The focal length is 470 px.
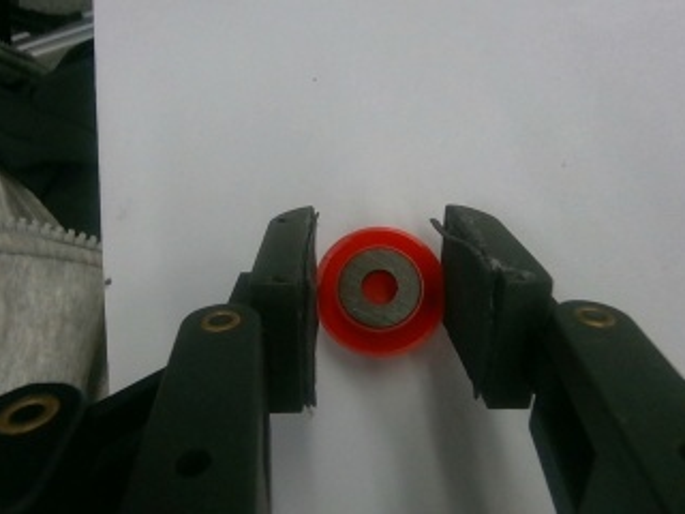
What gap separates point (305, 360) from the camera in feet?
0.251

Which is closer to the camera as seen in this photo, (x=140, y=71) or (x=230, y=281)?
(x=230, y=281)

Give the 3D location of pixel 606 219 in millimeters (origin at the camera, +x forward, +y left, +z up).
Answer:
(111, -64, 9)

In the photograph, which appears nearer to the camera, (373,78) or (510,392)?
(510,392)

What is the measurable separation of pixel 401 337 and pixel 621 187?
0.069m

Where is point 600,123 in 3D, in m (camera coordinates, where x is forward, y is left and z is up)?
(0.120, -0.067, 0.035)

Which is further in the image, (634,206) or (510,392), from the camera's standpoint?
(634,206)

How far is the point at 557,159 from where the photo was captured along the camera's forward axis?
11.8cm

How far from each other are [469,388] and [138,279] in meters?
0.088

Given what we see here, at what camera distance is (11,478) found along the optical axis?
4.7 centimetres

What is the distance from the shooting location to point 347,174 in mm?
125

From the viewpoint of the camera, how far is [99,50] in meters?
0.155

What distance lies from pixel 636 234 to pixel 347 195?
0.070m

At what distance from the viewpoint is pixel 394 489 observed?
0.097 meters

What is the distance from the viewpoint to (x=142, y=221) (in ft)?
0.425

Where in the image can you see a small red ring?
(364, 288)

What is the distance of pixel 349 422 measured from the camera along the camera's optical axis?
0.103 metres

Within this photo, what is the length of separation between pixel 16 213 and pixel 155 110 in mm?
80
